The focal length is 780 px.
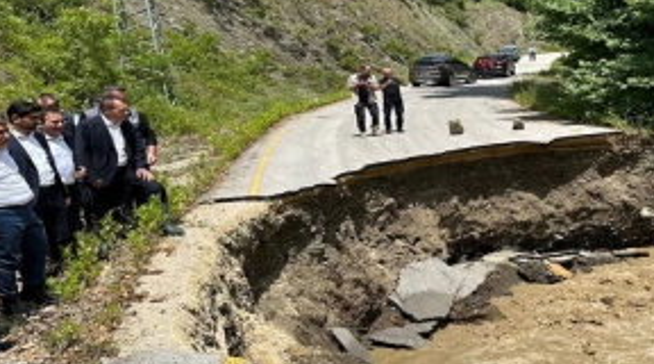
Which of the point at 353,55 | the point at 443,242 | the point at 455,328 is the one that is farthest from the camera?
the point at 353,55

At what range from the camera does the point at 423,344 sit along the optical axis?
9.65m

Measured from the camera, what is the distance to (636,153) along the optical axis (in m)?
13.3

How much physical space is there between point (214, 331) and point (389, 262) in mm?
4944

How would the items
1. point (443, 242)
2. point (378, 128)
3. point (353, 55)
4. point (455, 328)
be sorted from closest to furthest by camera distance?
point (455, 328) < point (443, 242) < point (378, 128) < point (353, 55)

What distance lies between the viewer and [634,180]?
1325 cm

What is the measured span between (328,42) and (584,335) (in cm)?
3056

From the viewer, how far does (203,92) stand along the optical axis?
2405 cm

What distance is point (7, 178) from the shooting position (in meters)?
7.07

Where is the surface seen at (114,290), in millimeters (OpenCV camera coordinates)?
(-1789, 952, 7154)

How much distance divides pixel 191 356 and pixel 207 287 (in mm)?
1902

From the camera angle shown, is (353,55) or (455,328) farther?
(353,55)

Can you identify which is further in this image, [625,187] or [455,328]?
[625,187]

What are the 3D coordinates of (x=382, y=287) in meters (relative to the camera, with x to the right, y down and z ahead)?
(0.81, 1.52, 11.16)

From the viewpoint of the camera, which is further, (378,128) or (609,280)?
(378,128)

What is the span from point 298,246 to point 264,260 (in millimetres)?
815

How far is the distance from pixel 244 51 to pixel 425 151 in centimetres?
2085

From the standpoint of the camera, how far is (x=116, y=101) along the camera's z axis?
8.68 metres

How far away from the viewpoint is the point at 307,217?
10.8 meters

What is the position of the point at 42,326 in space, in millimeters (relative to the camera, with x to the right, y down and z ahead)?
(-2254, 1188, 6780)

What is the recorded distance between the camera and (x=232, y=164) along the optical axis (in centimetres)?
1350

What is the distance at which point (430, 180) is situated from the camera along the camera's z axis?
1269 cm

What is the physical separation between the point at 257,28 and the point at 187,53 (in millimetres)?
9889
